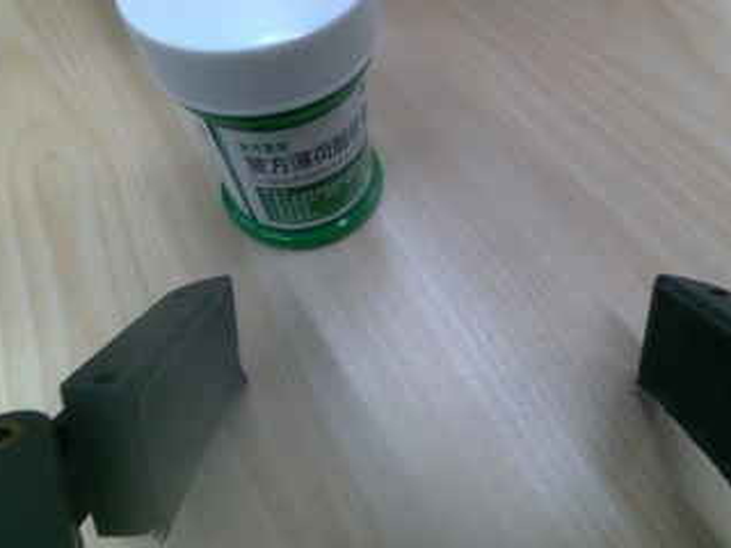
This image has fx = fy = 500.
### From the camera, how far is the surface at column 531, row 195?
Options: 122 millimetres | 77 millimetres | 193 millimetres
122 millimetres

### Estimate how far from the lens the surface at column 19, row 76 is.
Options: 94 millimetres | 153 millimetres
153 millimetres

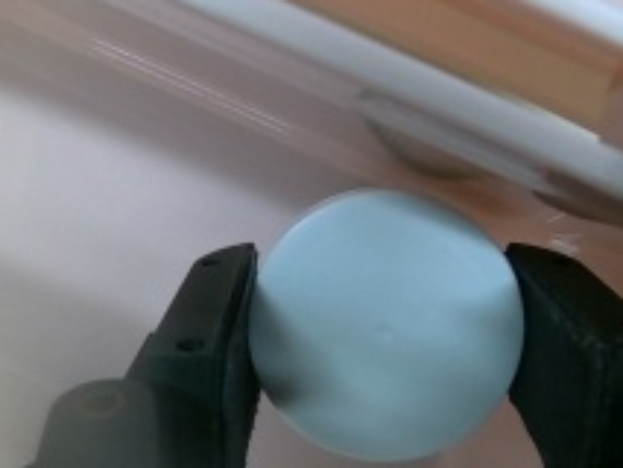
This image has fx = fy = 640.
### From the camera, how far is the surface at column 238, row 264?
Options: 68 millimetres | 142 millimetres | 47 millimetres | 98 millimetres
98 millimetres

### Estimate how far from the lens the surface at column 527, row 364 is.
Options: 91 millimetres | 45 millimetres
91 millimetres

